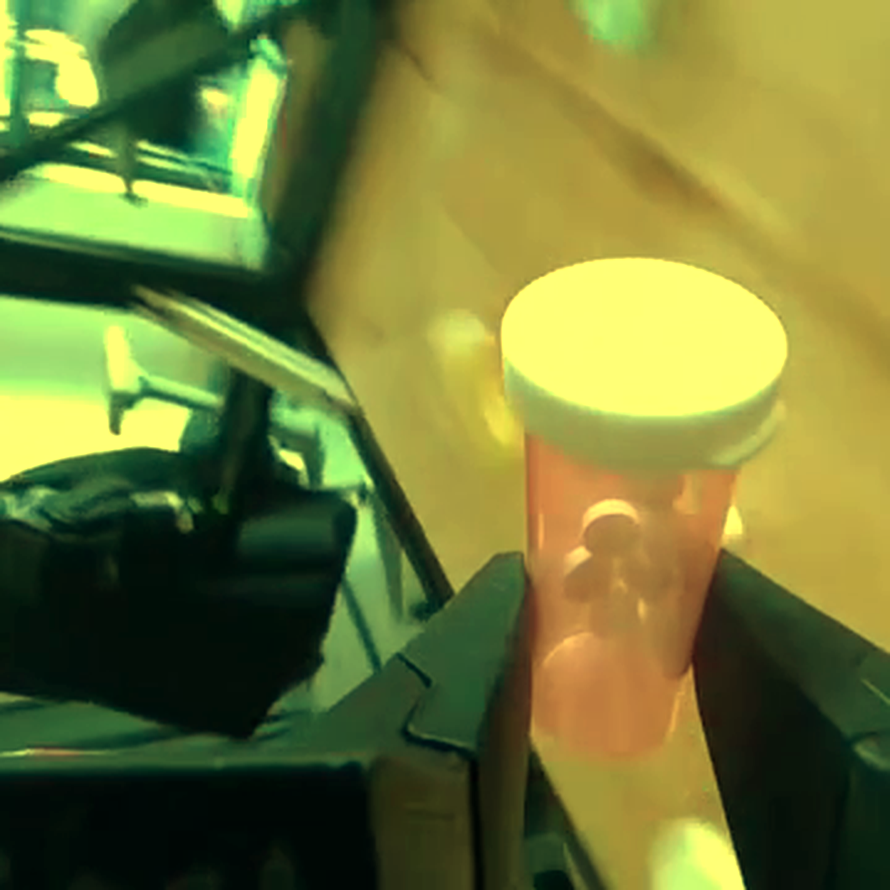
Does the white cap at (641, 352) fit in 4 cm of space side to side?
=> Yep
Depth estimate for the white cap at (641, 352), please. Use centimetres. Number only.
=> 7.7
